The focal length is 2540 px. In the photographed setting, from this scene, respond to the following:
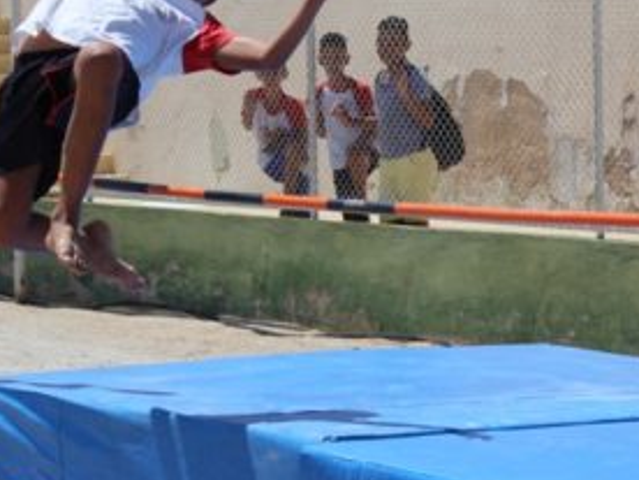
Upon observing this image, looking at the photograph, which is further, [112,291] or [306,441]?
[112,291]

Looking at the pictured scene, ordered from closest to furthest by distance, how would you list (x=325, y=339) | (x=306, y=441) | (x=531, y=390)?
(x=306, y=441) < (x=531, y=390) < (x=325, y=339)

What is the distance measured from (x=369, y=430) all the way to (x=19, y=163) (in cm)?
154

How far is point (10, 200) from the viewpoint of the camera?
24.6 feet

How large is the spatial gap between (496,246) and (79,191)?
24.2ft

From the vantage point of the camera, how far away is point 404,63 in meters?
15.0

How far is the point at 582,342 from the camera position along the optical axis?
45.0ft

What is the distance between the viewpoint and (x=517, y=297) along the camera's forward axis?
14.1 metres

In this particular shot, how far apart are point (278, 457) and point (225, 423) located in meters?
0.27

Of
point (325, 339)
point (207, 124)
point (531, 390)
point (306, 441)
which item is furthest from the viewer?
point (207, 124)

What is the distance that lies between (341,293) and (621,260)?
2.22 meters

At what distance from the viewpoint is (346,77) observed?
15431 mm

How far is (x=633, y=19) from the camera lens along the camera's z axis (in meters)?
15.9

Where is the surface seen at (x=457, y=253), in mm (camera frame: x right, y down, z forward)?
(786, 79, 14465)

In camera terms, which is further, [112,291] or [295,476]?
[112,291]

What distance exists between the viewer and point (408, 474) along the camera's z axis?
236 inches

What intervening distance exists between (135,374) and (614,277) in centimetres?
602

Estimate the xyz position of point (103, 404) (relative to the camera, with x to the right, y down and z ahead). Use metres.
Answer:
(-0.61, 0.46, 7.17)

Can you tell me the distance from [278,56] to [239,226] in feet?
28.2

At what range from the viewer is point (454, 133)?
15.4 m

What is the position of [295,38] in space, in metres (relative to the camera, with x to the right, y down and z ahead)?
(-0.07, -0.57, 7.23)

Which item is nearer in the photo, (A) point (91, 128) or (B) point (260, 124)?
(A) point (91, 128)

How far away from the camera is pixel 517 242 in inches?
555
